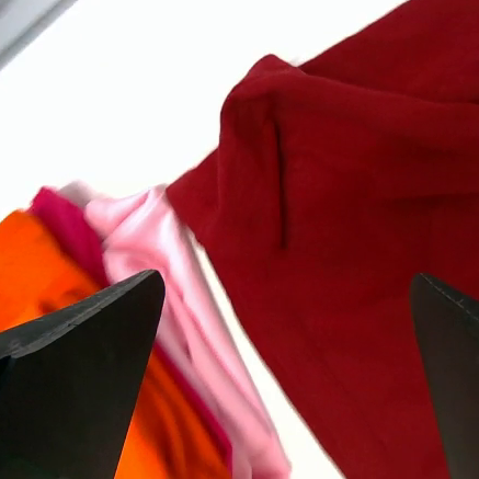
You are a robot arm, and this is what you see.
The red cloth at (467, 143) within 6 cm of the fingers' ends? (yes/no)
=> no
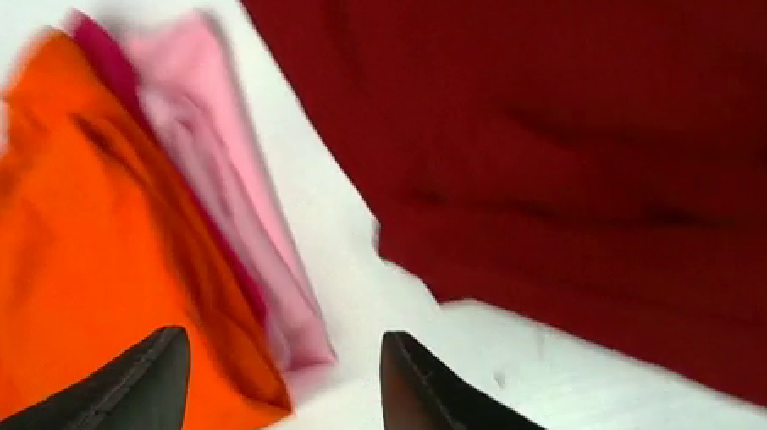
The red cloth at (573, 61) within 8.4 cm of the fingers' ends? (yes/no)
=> no
